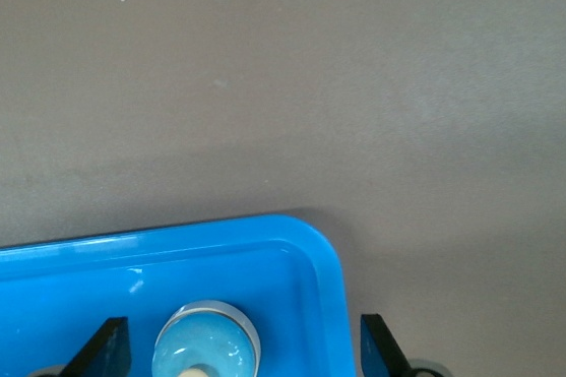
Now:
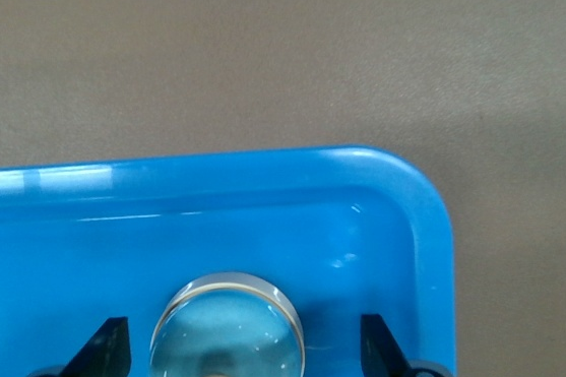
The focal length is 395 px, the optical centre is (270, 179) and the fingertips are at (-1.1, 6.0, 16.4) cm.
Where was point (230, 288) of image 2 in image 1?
[206, 311]
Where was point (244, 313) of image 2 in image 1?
[213, 328]
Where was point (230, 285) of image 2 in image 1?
[206, 309]
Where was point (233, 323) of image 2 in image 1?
[206, 334]
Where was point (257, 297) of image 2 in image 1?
[222, 316]
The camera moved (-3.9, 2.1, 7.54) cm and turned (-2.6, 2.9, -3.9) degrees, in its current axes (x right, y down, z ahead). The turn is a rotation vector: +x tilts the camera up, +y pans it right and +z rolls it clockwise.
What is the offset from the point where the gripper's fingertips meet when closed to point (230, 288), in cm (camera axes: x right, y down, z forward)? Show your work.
Match in image 1: (206, 311)
Lens distortion: small
With the camera's turn undone = (206, 311) rotated by (2.6, -2.9, 3.9) degrees = (178, 287)
Parallax in x = 178 − 230 = -52 px
Pixels from centre = 178 − 270 = -92 px
Depth = (focal length × move right − pixels from centre × move ahead) ÷ parallax = (395 × (-3.9) − (-92) × 7.54) ÷ (-52) = (-1540.5 − (-693.68)) ÷ (-52) = -846.82 ÷ (-52) = 16.3 cm
Right of the camera = (x − centre x) × depth ÷ focal length = (230 − 270) × 16.3 ÷ 395 = -1.7 cm
Down from the camera = (y − centre y) × depth ÷ focal length = (288 − 179) × 16.3 ÷ 395 = 4.5 cm
From the fingertips = (right, down, depth) − fingertips = (-1.7, 4.5, 16.3) − (-1.1, 6.0, 16.4) = (-0.6, -1.5, -0.1) cm
If I closed now, would that point be between the fingertips? maybe
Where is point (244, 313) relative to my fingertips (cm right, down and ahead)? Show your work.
Match in image 1: (213, 328)
Lens distortion: small
With the camera's turn undone = (213, 328) rotated by (2.6, -2.9, 3.9) degrees = (184, 304)
Parallax in x = 184 − 244 = -60 px
Pixels from centre = 184 − 270 = -86 px
Depth = (focal length × move right − pixels from centre × move ahead) ÷ parallax = (395 × (-3.9) − (-86) × 7.54) ÷ (-60) = (-1540.5 − (-648.44)) ÷ (-60) = -892.06 ÷ (-60) = 14.9 cm
Right of the camera = (x − centre x) × depth ÷ focal length = (244 − 270) × 14.9 ÷ 395 = -1.0 cm
Down from the camera = (y − centre y) × depth ÷ focal length = (313 − 179) × 14.9 ÷ 395 = 5.1 cm
From the fingertips = (right, down, depth) − fingertips = (-1.0, 5.1, 14.9) − (-1.1, 6.0, 16.4) = (0.1, -0.9, -1.5) cm
If I closed now, would that point be between the fingertips? maybe
